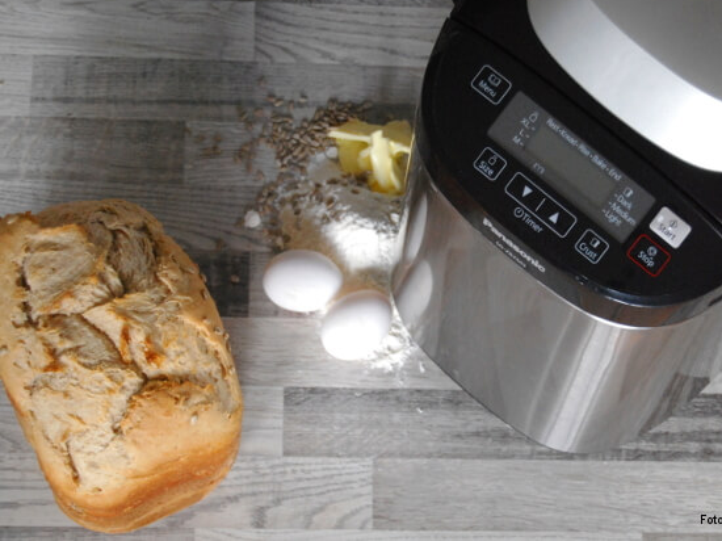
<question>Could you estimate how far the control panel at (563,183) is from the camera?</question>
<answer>Estimated at 85.6 centimetres.</answer>
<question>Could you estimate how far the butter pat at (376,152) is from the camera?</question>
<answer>Estimated at 113.0 centimetres.</answer>
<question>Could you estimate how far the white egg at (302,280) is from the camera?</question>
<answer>Estimated at 107.6 centimetres.</answer>
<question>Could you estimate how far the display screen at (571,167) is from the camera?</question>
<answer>Estimated at 85.5 centimetres.</answer>
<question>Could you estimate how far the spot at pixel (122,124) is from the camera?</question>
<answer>Estimated at 116.3 centimetres.</answer>
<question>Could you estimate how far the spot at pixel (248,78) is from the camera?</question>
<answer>Estimated at 117.8 centimetres.</answer>
